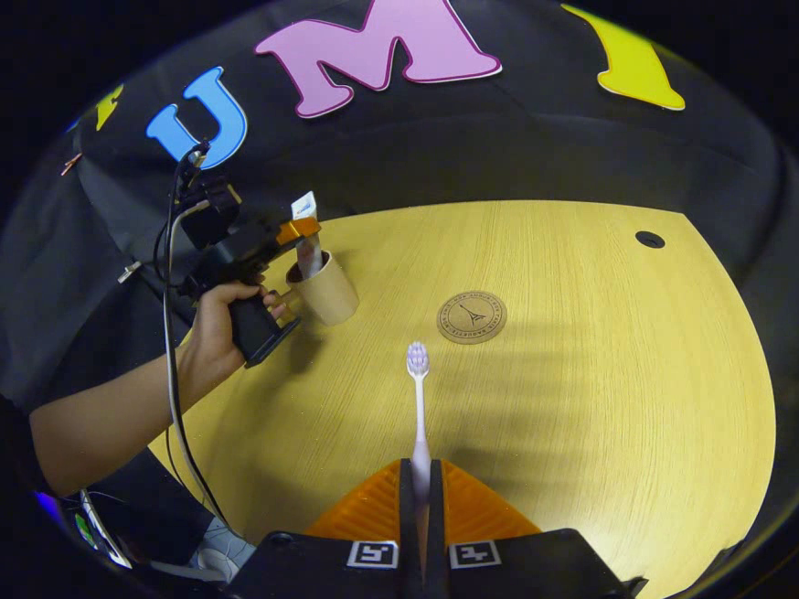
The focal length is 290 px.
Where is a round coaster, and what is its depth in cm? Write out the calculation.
Location: (470, 318)
Opposite edges: (437, 317), (506, 317)
Apparent size = 506 - 437 = 69 px
Actual size: about 9.3 cm
Depth = focal length * actual size / apparent size = 290 * 9.3 / 69 = 39.1 cm
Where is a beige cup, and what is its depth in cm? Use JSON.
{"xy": [324, 291], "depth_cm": 40.5}
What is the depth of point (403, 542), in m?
0.07
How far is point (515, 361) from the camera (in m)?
0.32
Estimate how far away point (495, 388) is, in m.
0.31
